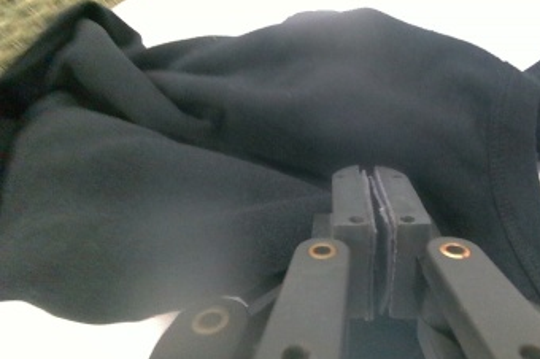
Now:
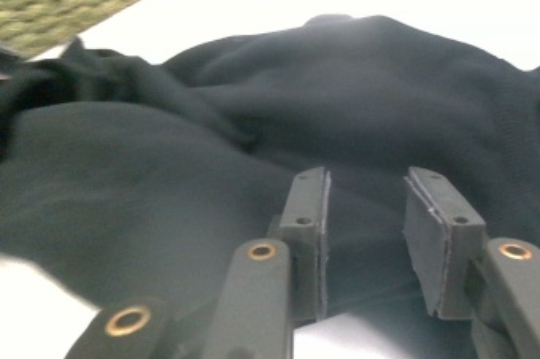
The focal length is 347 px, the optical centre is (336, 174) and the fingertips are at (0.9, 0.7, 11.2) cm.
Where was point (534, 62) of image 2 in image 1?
[539, 56]
